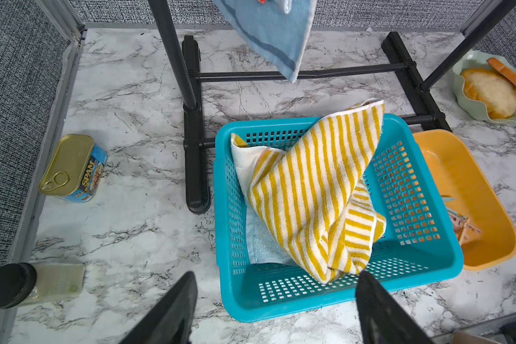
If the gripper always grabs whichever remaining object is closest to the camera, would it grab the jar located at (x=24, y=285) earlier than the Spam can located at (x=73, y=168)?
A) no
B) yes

B

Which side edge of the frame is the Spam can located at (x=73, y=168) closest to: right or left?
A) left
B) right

A

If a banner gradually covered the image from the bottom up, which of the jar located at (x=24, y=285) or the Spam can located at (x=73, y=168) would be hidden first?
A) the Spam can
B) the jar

B

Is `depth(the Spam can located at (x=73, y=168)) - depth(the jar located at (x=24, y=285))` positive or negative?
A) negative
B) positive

B

